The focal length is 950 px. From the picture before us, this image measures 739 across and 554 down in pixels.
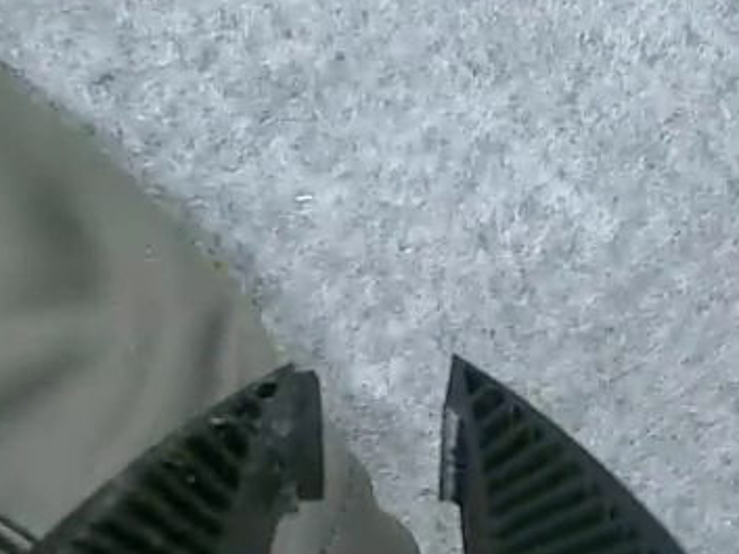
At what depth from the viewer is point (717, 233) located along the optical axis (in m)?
0.21

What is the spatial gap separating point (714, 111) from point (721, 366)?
0.06m

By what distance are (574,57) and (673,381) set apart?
0.08 metres

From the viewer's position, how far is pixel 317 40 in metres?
0.18

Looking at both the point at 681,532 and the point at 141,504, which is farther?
the point at 681,532

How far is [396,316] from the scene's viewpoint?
0.20m

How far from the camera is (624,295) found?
8.18 inches

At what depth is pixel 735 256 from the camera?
0.696 feet

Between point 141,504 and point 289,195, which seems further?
point 289,195

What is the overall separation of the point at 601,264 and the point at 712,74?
1.82 inches

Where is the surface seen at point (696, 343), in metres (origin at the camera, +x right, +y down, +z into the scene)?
(0.074, 0.015, 0.215)

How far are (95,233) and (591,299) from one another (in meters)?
0.10

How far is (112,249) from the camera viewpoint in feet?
0.58

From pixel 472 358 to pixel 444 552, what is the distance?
0.05 metres

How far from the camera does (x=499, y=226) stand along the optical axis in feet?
0.65

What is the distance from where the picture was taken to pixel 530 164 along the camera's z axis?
19.5 centimetres

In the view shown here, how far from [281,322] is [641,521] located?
0.10 meters

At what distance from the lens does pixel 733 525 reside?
23.1 centimetres

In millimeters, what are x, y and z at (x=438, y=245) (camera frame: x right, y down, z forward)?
(14, -6, 195)

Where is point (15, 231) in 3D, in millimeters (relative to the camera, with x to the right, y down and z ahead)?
(-64, -8, 173)

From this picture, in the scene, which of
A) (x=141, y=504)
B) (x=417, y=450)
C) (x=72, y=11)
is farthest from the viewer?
(x=417, y=450)

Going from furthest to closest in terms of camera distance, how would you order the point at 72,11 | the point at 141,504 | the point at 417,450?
the point at 417,450 > the point at 72,11 > the point at 141,504

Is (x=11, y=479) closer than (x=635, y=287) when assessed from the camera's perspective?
Yes
